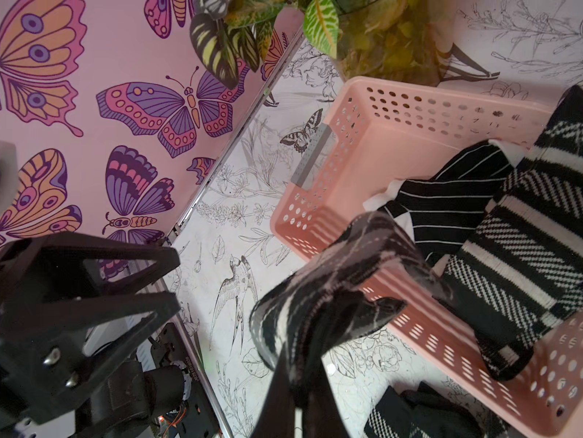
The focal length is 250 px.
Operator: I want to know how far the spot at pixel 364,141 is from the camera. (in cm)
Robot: Its depth is about 35.6 cm.
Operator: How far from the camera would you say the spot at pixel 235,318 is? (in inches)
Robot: That's 16.1 in.
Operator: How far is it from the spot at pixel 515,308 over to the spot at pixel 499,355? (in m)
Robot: Around 0.044 m, point to point.
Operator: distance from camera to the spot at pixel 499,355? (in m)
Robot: 0.217 m or so.
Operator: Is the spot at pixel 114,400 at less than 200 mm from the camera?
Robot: no
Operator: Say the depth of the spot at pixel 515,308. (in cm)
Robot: 20.7 cm.
